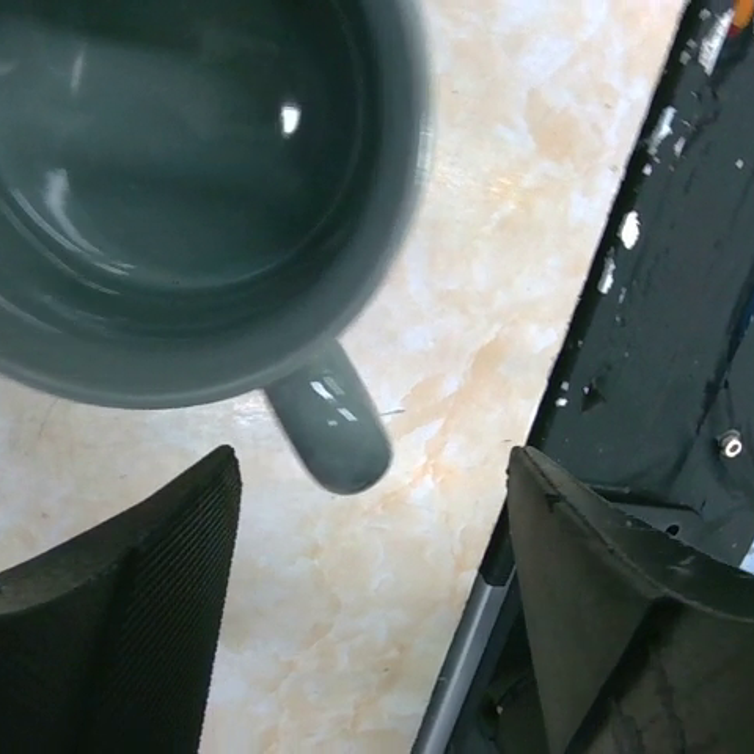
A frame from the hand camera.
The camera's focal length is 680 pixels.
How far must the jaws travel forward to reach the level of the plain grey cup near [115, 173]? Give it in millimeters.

76mm

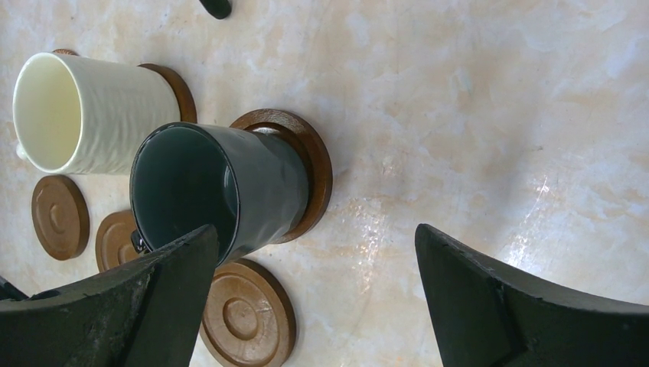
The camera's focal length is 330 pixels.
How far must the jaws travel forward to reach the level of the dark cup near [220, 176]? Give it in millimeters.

95mm

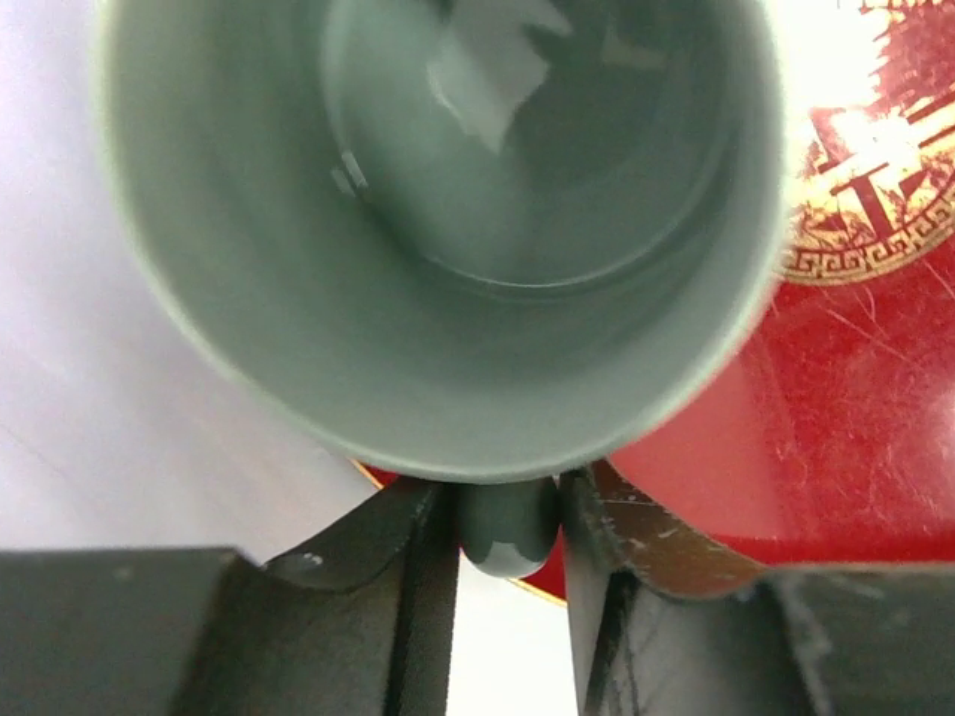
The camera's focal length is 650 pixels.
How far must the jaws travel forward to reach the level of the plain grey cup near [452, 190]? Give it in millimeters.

43mm

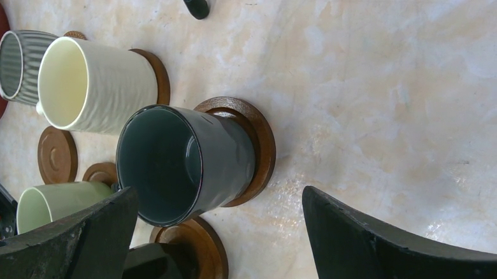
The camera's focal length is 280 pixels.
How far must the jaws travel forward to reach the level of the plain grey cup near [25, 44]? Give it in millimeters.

240mm

